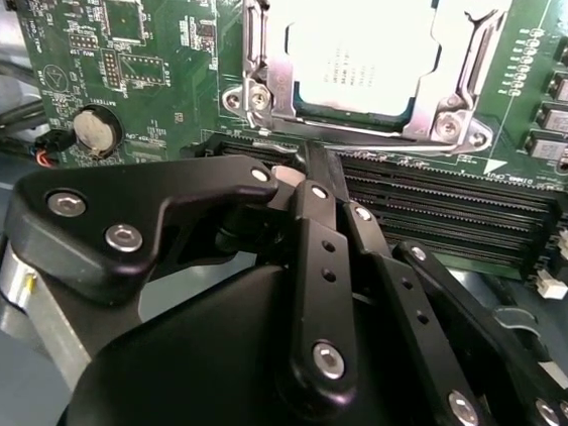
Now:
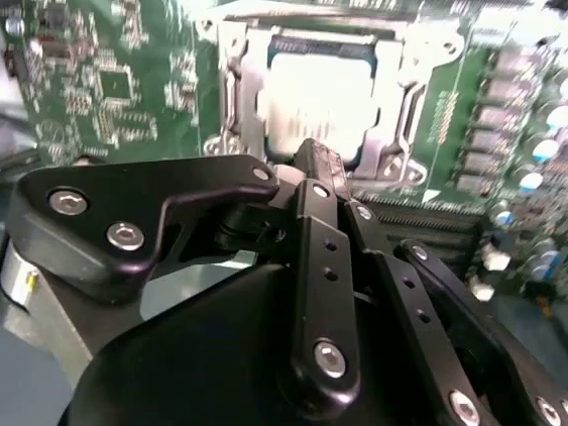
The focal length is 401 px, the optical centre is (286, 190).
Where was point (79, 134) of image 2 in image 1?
[84, 81]
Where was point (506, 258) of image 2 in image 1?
out of view
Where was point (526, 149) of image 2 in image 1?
out of view
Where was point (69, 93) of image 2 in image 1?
[73, 31]
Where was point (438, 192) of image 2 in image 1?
[505, 161]
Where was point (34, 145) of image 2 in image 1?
[40, 97]
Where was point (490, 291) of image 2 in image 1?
[563, 288]
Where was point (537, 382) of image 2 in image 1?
on the gripper
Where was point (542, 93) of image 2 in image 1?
out of view
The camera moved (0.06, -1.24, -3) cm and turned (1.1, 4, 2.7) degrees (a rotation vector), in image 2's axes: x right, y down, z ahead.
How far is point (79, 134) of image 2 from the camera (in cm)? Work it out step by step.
In image 1: (84, 81)
Lens distortion: small
With the camera's turn undone = (84, 81) rotated by (-1.1, -4, -2.7) degrees = (44, 96)
Disparity in y = 96 - 134 = -38 px
Pixels from centre = 96 - 190 = -94 px
Depth = (focal length · move down - pixels from centre · move ahead) / disparity = (401 · (-1.24) - (-94) · (-3)) / (-38) = (-497.24 - 282) / (-38) = -779.24 / (-38) = 20.5 cm
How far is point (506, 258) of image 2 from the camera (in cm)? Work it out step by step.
In image 1: out of view, so can't triangulate
Depth by eye ≈ 17.7 cm
